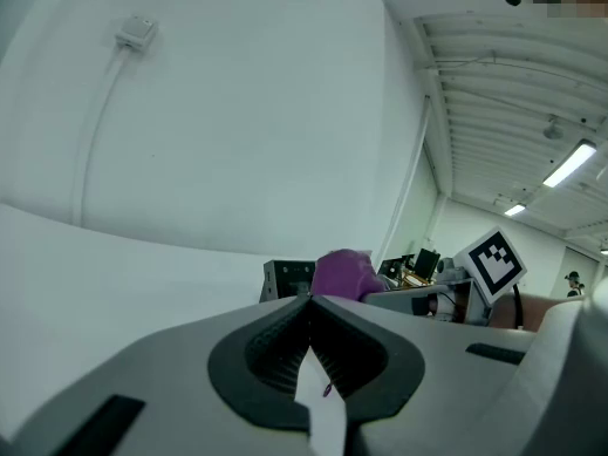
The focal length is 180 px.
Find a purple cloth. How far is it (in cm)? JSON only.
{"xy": [343, 272], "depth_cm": 20.9}
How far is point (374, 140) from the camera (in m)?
1.027
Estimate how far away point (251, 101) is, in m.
0.498
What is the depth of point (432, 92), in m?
1.405
